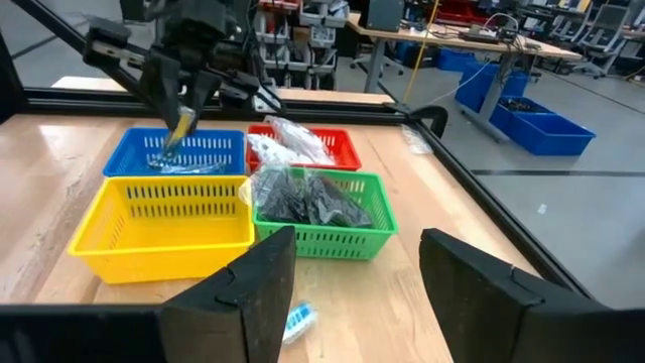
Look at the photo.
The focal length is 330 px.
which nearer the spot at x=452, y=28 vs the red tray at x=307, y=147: the red tray at x=307, y=147
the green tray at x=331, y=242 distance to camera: 34 centimetres
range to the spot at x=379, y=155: 58 centimetres
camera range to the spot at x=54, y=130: 51 centimetres
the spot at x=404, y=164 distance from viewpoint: 57 centimetres
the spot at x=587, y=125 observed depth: 338 centimetres
